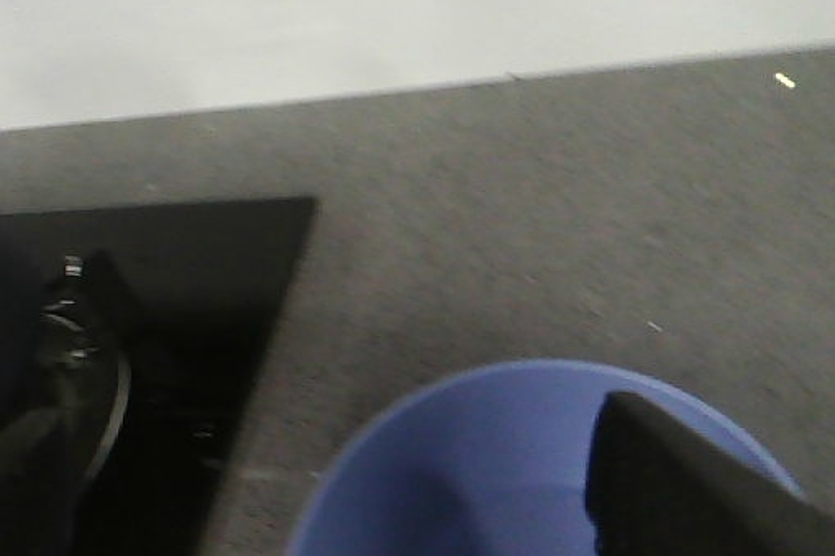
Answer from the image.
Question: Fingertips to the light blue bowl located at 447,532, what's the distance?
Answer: Around 7.6 inches.

